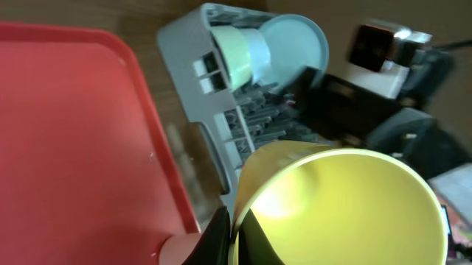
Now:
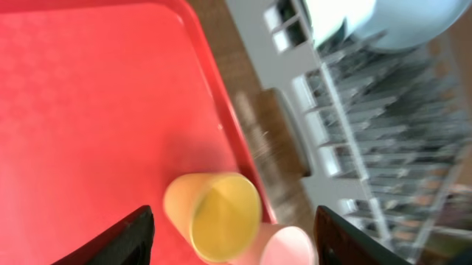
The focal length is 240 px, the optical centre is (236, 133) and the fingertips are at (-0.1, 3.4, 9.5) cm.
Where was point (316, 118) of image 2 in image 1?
[231, 145]
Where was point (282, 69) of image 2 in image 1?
[205, 107]
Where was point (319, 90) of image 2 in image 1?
[233, 123]
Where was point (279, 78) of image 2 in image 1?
[203, 114]
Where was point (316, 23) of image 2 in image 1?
[233, 74]
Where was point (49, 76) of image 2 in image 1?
out of view
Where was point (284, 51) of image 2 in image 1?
[208, 94]
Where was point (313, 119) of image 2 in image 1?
[229, 146]
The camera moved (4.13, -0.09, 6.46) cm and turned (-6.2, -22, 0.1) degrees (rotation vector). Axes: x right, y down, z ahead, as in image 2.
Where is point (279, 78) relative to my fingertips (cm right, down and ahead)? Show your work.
Match in image 1: (203, 114)
Lens distortion: small
Corrected for the turn = (203, 114) rotated by (6.2, 22, -0.1) degrees = (297, 86)
Parallax in x = 297 - 279 = 18 px
Pixels from centre = 297 - 236 = 61 px
Depth = (focal length * move right - pixels from centre * move ahead) / parallax = (240 * 4.13 - 61 * 6.46) / 18 = (991.2 - 394.06) / 18 = 597.14 / 18 = 33.2 cm
Right of the camera = (x - centre x) * depth / focal length = (279 - 236) * 33.2 / 240 = 5.9 cm
Down from the camera = (y - centre y) * depth / focal length = (78 - 133) * 33.2 / 240 = -7.6 cm
Offset = (right, down, depth) - fingertips = (5.9, -7.6, 33.2) - (-0.1, 3.4, 9.5) = (6.0, -11.0, 23.7) cm
Is that point where the fingertips would close? no
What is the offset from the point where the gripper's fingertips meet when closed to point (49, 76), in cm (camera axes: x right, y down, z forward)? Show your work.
Match in image 1: out of view, so can't triangulate
Estimated depth ~ 22.1 cm
Right of the camera ~ -17.4 cm
Down from the camera ~ -5.4 cm
Offset = (right, down, depth) - fingertips = (-17.4, -5.4, 22.1) - (-0.1, 3.4, 9.5) = (-17.3, -8.8, 12.6) cm
Is that point where the fingertips would close? no
